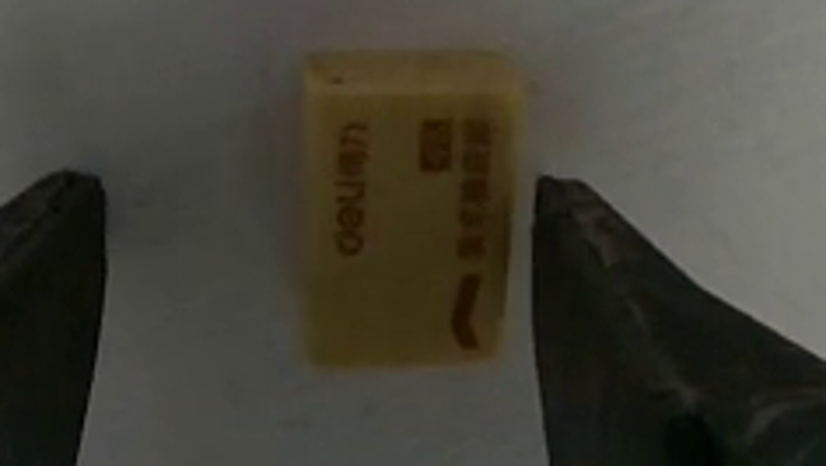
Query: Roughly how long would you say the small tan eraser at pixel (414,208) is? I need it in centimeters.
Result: ~3.4 cm
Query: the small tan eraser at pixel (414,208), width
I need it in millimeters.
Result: ~22 mm
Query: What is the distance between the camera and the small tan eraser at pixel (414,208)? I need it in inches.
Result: ~5.6 in
